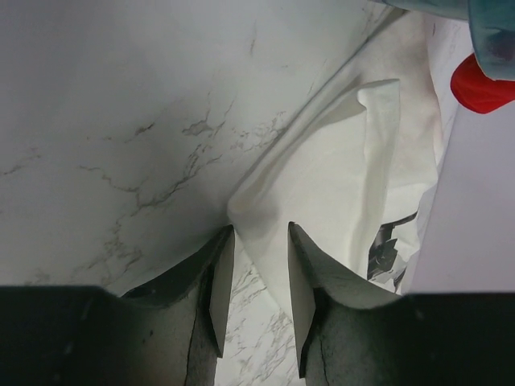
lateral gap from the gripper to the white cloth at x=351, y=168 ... 0.058 m right.
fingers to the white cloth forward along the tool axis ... 0.057 m.
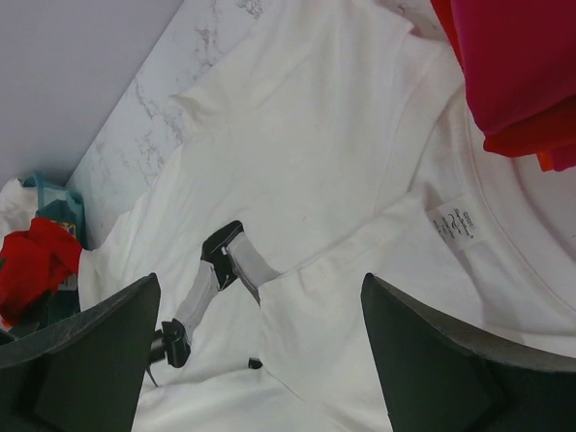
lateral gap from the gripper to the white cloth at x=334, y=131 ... 0.060 m right.
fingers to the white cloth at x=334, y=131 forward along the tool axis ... 0.179 m.
